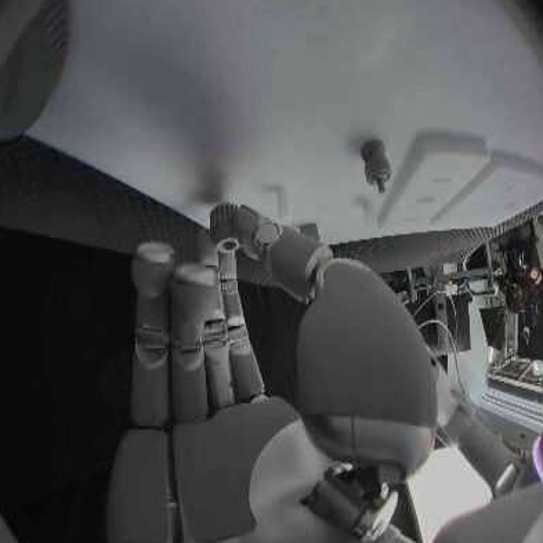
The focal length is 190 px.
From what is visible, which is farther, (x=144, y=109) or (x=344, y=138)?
(x=344, y=138)

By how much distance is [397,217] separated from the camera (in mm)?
151

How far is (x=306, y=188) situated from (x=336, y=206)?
0.04 m

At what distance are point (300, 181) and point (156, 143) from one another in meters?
0.09

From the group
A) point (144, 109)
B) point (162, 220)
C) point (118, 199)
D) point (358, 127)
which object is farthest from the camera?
point (162, 220)

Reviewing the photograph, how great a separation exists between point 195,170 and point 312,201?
0.283 ft

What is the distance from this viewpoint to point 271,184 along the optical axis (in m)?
0.12

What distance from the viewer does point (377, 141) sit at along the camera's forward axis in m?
0.08

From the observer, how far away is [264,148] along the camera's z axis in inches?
3.44

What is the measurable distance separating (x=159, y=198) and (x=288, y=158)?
0.08 metres

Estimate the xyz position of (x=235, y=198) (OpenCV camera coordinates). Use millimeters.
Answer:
(-25, -41, 126)

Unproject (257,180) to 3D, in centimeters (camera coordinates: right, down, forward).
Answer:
(-0.8, -4.5, 11.1)

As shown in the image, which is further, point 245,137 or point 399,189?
point 399,189

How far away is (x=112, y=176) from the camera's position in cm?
7.8

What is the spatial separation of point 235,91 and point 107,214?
128 millimetres

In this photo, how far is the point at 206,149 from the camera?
0.08 meters

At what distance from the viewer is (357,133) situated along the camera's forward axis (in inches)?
3.05

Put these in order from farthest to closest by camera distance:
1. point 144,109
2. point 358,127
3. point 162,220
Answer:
point 162,220 > point 358,127 > point 144,109

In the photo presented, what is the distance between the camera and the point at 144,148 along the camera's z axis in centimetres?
7.0

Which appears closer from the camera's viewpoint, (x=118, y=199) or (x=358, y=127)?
(x=358, y=127)

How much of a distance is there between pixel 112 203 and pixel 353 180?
0.17 m

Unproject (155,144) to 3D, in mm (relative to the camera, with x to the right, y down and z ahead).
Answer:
(-54, -49, 70)

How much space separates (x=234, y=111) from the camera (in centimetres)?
6.6
